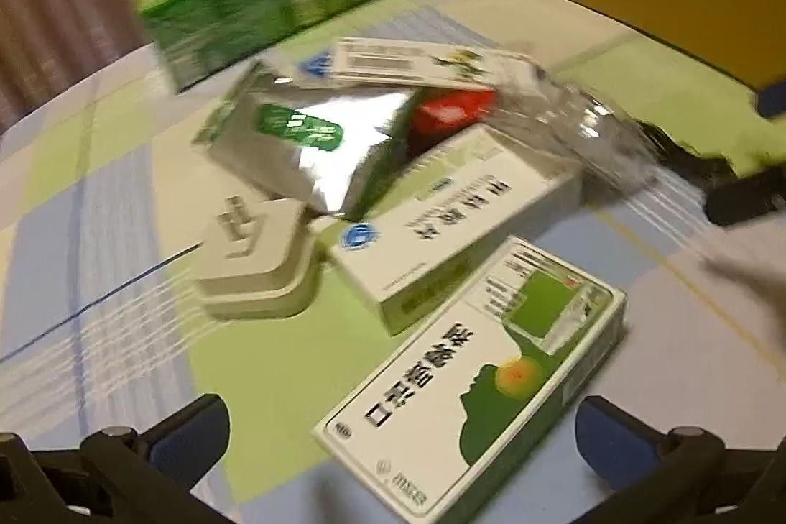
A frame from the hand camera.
> The green-and-white cardboard medicine box at (451, 414): how wide? Tell me briefly.
The green-and-white cardboard medicine box at (451, 414) measures 6.0 cm across.
> i need the depth for the green-and-white cardboard medicine box at (451, 414)
Tell me briefly.
The z-distance from the camera to the green-and-white cardboard medicine box at (451, 414) is 17.5 cm.
